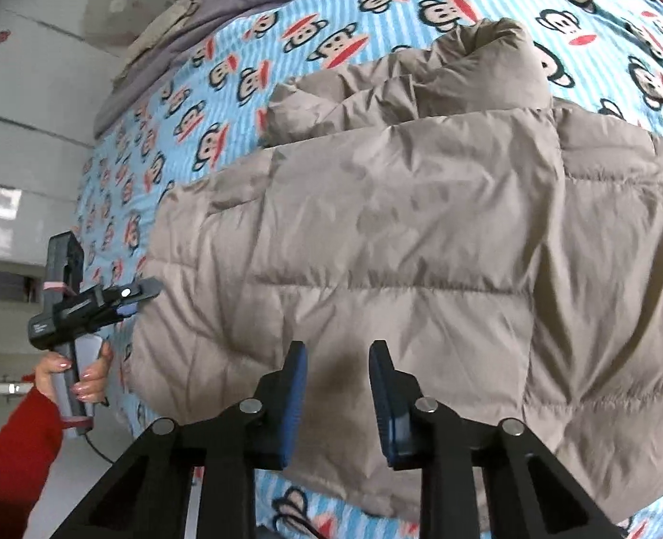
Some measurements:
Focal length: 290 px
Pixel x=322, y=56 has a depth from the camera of 321 millimeters.
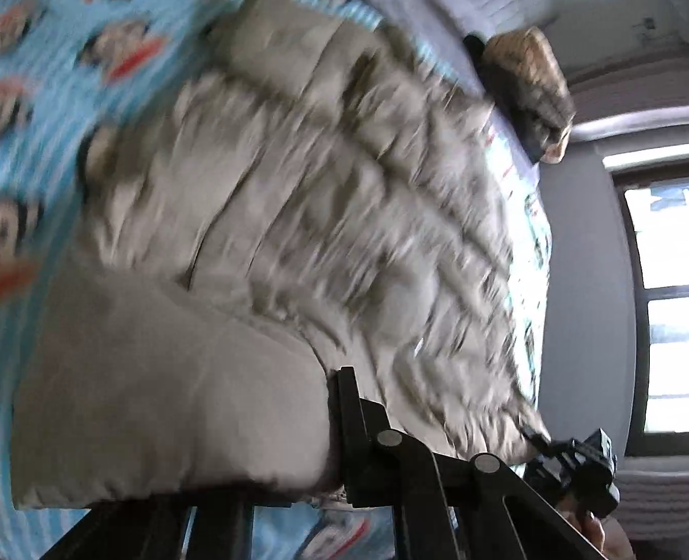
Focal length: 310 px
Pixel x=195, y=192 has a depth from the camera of 171 millimeters.
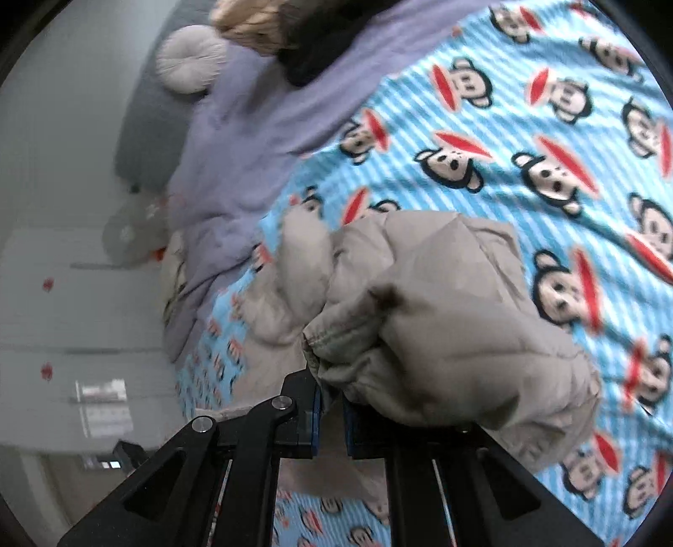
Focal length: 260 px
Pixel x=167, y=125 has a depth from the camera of 1020 millimeters.
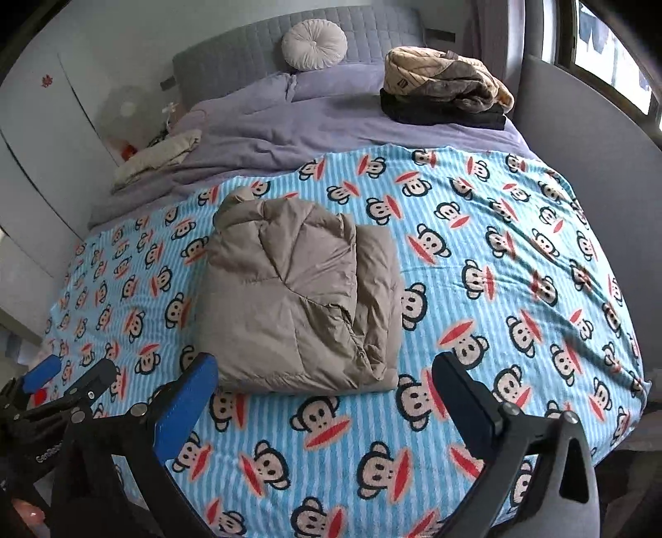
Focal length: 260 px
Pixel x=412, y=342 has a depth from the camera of 364 millimeters.
